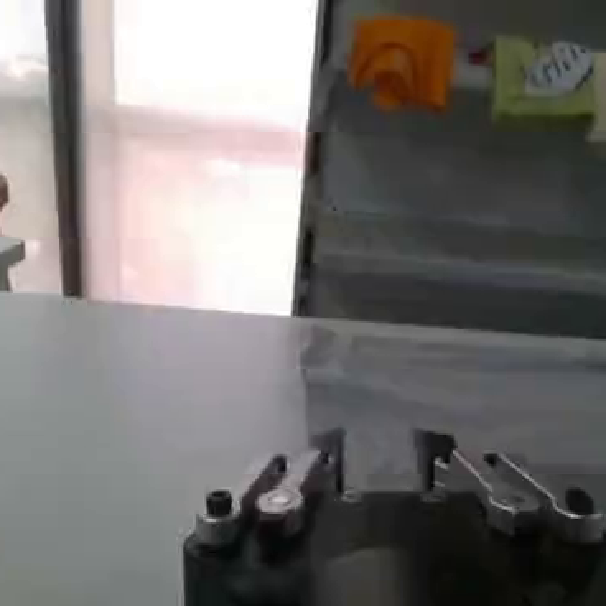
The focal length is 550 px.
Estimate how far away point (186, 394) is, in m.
0.38
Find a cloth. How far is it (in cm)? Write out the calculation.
Position in the image: (404, 46)
Endpoints: (351, 60), (451, 68)
Apparent size = sqrt((451 - 351)^2 + (68 - 60)^2) = 100 px
Real size ≈ 17.8 cm
Distance = focal length * real size / apparent size = 550 * 17.8 / 100 = 97.9 cm
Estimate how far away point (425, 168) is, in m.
1.39
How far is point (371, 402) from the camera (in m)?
0.40
